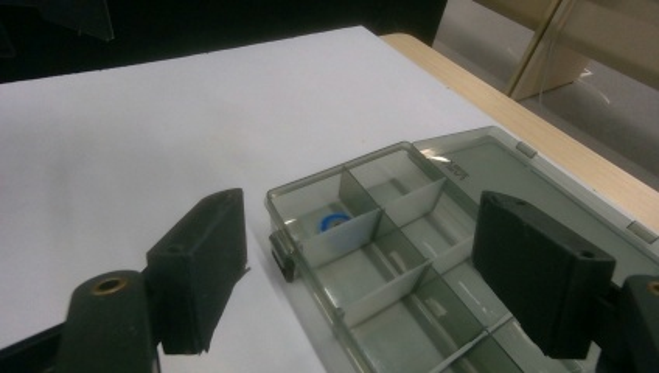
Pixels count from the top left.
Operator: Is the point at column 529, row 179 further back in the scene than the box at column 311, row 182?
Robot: yes
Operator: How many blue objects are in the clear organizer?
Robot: One
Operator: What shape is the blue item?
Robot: A ring
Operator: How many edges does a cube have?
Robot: A cube has 12 edges.
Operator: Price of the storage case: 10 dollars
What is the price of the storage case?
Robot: The storage case costs 10 dollars.
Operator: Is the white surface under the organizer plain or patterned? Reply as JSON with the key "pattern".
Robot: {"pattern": "plain"}
